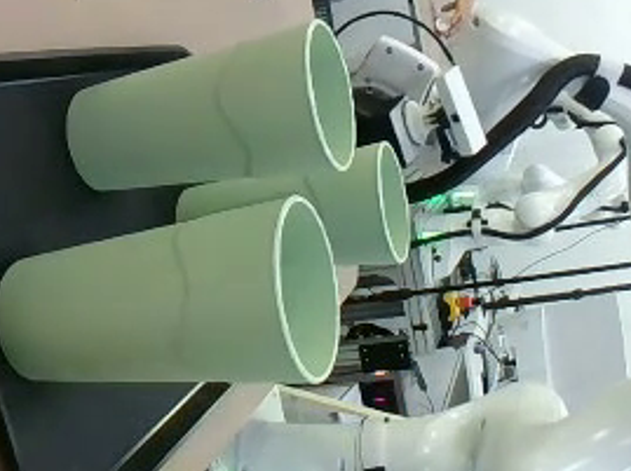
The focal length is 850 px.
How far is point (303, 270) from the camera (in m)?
0.42
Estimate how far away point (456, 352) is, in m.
2.66
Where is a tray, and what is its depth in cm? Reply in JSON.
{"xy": [80, 444], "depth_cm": 46.0}
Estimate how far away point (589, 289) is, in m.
2.51
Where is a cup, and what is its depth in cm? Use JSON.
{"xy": [261, 108], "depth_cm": 42.2}
